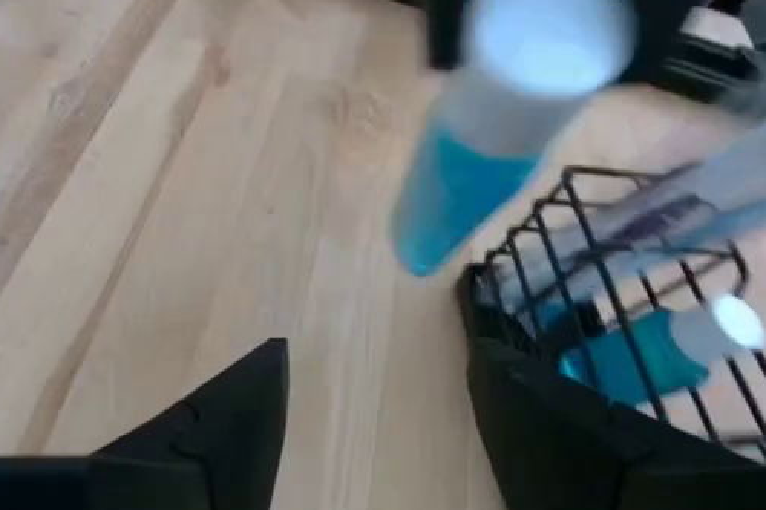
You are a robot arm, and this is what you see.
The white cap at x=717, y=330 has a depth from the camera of 18.1 centimeters.
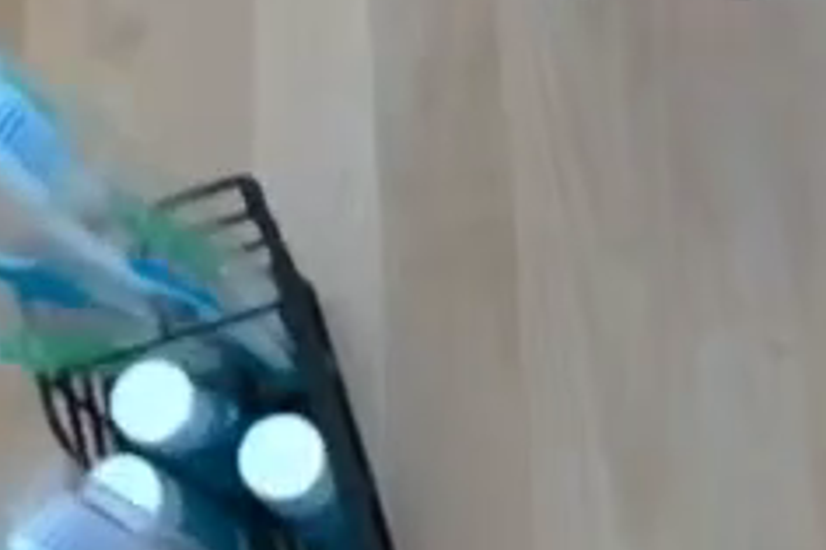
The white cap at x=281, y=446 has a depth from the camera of 29.3 centimeters.
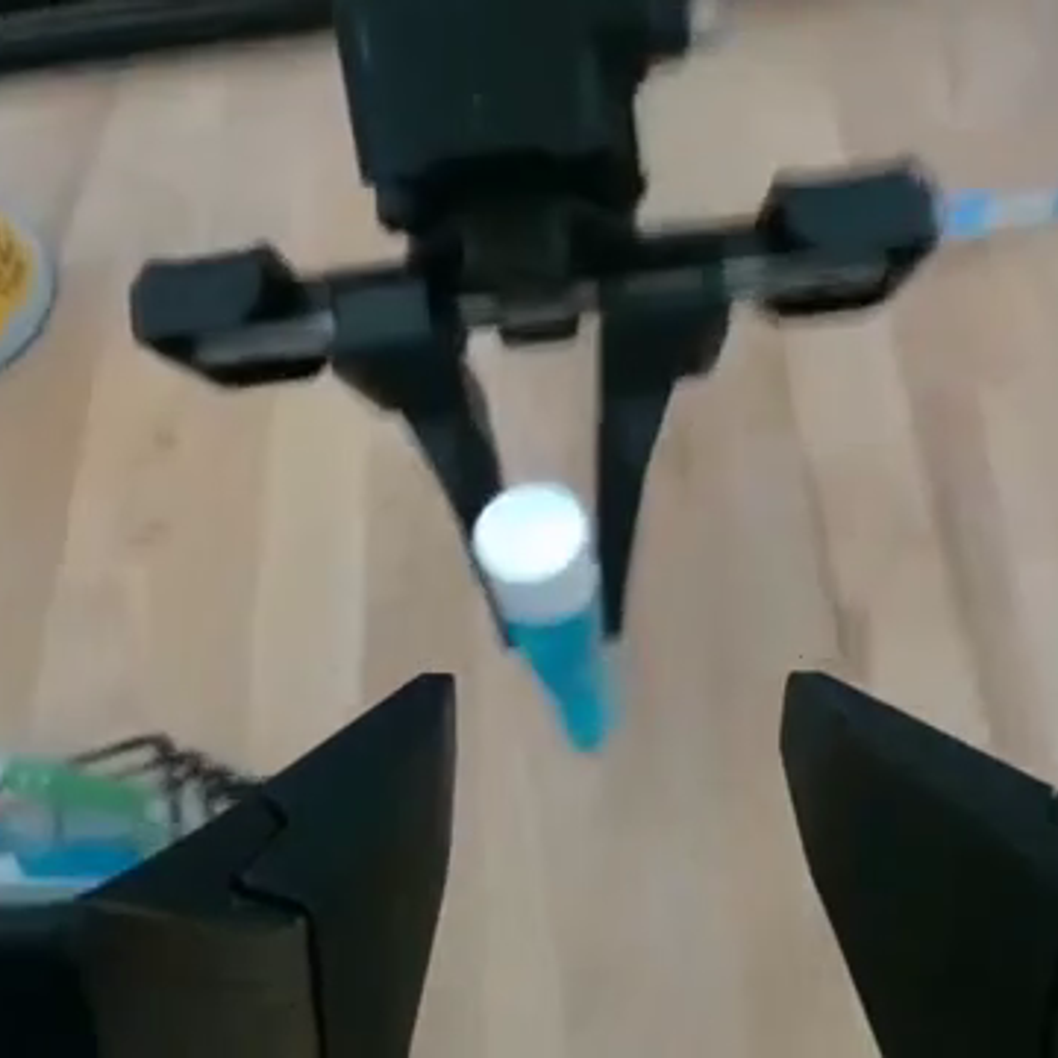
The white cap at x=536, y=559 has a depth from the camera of 18.2 centimeters.
